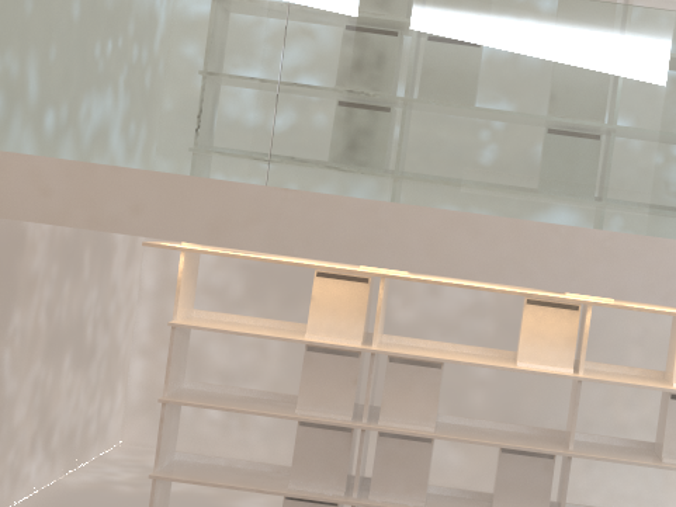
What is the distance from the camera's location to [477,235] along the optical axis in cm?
409

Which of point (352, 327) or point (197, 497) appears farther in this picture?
point (197, 497)

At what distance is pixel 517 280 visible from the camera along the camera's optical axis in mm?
4081

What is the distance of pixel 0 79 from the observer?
4.40 m

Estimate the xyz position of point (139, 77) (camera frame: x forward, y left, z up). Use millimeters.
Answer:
(4335, 664, 595)

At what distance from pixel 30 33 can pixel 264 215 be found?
3.38 feet

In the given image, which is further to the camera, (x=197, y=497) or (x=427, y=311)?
(x=427, y=311)

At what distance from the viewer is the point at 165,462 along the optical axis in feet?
18.5

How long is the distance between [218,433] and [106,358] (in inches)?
43.8

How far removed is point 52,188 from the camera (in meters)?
4.27

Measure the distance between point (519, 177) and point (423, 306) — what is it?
17.5 ft

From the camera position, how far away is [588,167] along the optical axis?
416 cm

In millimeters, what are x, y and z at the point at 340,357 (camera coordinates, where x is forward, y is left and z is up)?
(5458, -16, -453)

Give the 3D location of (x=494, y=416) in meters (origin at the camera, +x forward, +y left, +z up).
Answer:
(9.42, -1.19, -1.24)

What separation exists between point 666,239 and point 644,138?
364 millimetres

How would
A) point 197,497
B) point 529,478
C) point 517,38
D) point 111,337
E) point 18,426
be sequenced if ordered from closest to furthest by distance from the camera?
point 517,38
point 529,478
point 18,426
point 197,497
point 111,337

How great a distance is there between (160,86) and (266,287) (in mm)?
5358

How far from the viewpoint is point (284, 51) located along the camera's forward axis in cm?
427

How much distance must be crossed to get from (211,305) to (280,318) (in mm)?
534

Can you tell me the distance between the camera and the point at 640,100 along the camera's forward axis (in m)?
4.13

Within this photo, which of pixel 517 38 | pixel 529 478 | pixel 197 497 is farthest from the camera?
pixel 197 497

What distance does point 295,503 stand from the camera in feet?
18.0

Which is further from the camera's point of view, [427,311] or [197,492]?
[427,311]
